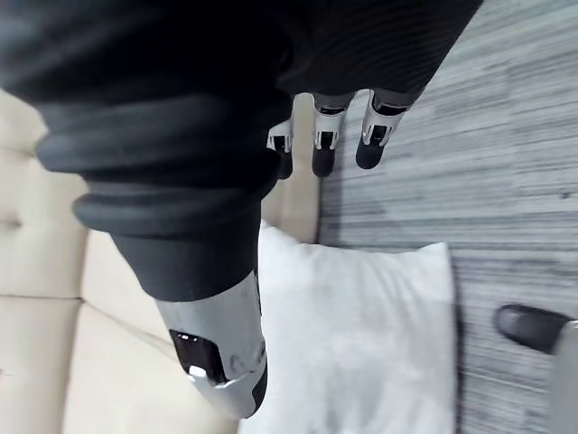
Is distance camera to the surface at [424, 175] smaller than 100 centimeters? Yes.
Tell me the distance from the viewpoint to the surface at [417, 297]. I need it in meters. Roughly 0.506 meters.
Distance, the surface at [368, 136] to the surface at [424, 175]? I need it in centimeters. roughly 51.5 centimeters
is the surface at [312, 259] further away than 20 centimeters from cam Yes.
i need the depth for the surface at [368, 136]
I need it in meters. I'd say 0.157 meters.
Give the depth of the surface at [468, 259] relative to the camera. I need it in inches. Depth: 20.1 inches.
